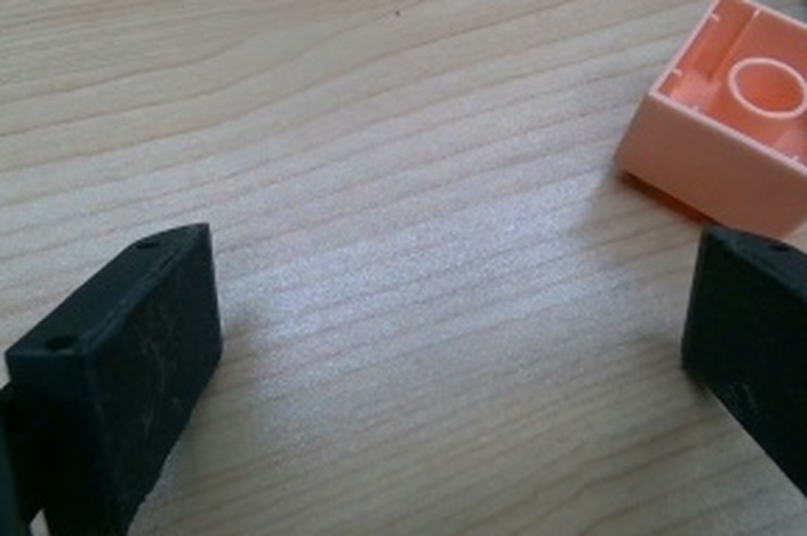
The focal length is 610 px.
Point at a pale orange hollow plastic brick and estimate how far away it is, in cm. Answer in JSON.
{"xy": [744, 138], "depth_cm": 9.2}
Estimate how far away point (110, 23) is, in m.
0.138
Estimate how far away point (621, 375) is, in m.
0.100
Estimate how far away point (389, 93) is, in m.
0.129
